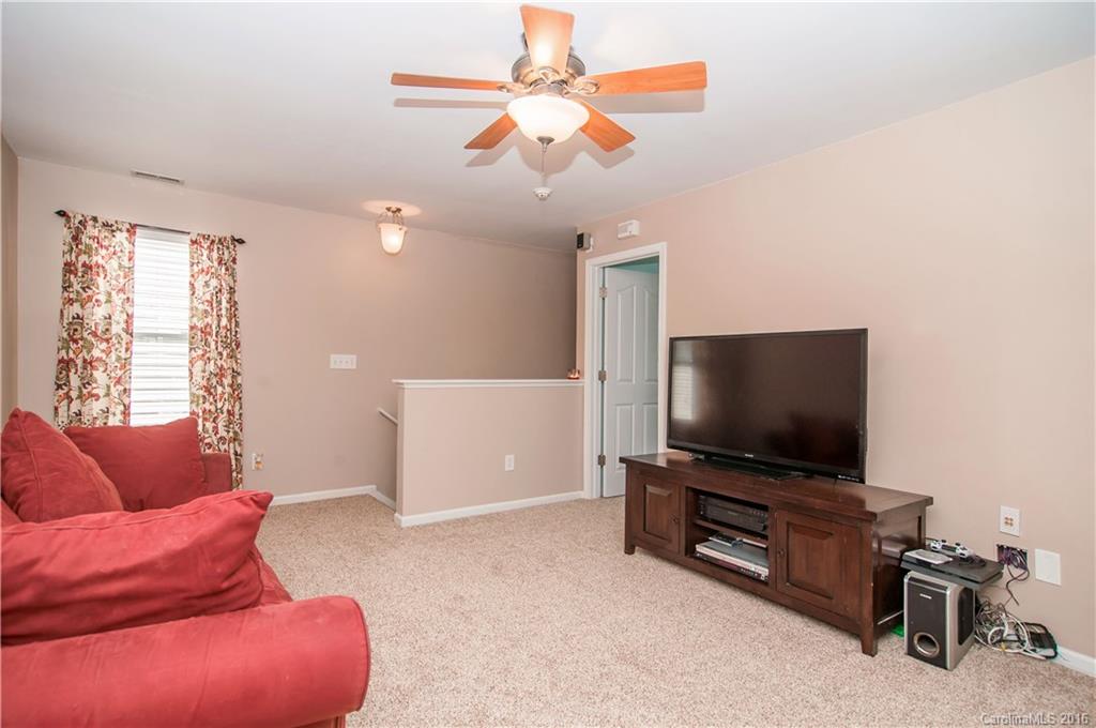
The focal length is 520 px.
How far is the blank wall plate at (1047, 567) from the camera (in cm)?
212.8
